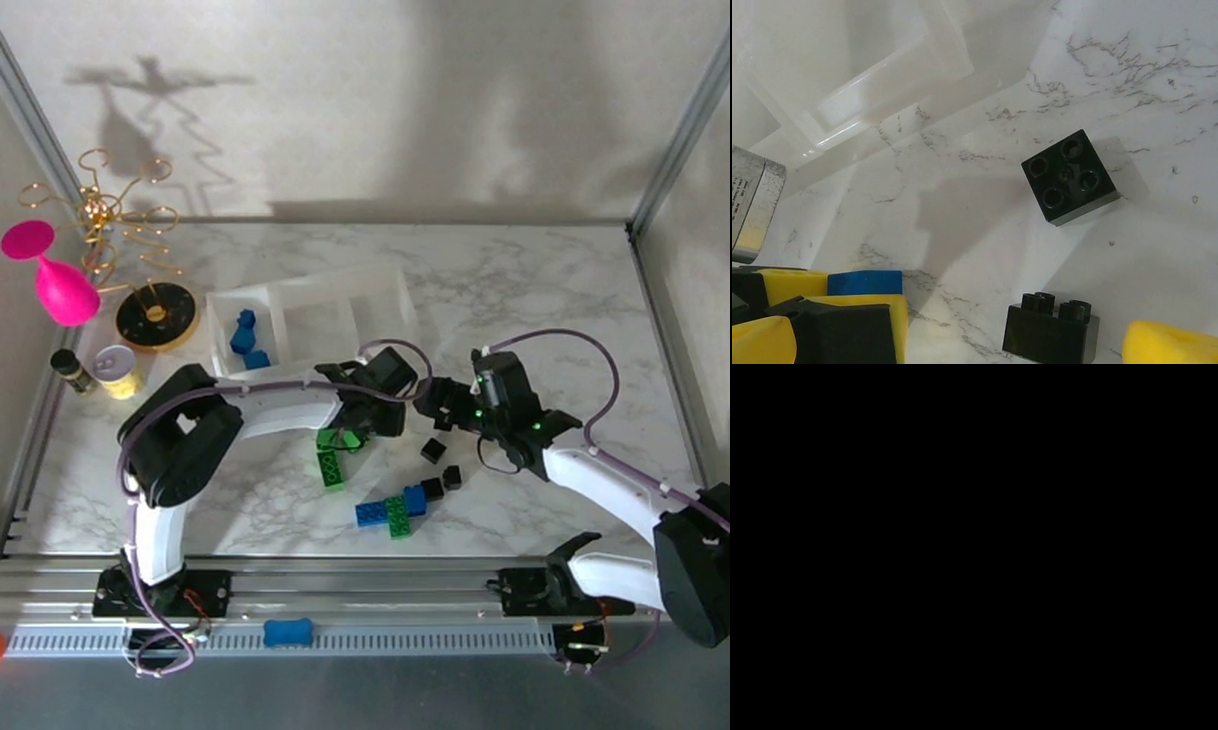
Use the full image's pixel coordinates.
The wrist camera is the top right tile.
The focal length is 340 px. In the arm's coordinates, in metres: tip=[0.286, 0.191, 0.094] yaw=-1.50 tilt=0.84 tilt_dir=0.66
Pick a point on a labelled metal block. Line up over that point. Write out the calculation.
Labelled metal block: at (735, 205)
Where the gripper would land: (1025, 322)
Error right in the picture ≈ -0.079 m
Error up in the picture ≈ 0.042 m
Picture right, in the arm's axes = (cos(yaw), sin(yaw)) = (cos(-1.50), sin(-1.50)) = (0.071, -0.997)
Picture up, in the arm's axes = (-sin(yaw), cos(yaw)) = (0.997, 0.071)
Move = error right · picture right + error up · picture up = -0.079 · (0.071, -0.997) + 0.042 · (0.997, 0.071) = (0.036, 0.082) m
Target = tip + move = (0.286, 0.191) + (0.036, 0.082) = (0.322, 0.273) m
Distance to move = √(0.036² + 0.082²) = 0.090 m
Lined up before the move (within 0.02 m)? 0.090 ≥ 0.02, so no
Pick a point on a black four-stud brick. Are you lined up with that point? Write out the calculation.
Black four-stud brick: at (1072, 178)
Where the gripper would land: (1025, 322)
Error right in the picture ≈ 0.020 m
Error up in the picture ≈ 0.060 m
Picture right, in the arm's axes = (cos(yaw), sin(yaw)) = (cos(-1.50), sin(-1.50)) = (0.071, -0.997)
Picture up, in the arm's axes = (-sin(yaw), cos(yaw)) = (0.997, 0.071)
Move = error right · picture right + error up · picture up = 0.020 · (0.071, -0.997) + 0.060 · (0.997, 0.071) = (0.061, -0.016) m
Target = tip + move = (0.286, 0.191) + (0.061, -0.016) = (0.347, 0.175) m
Distance to move = √(0.061² + (-0.016)²) = 0.063 m
Lined up (within 0.02 m)? 0.063 ≥ 0.02, so no
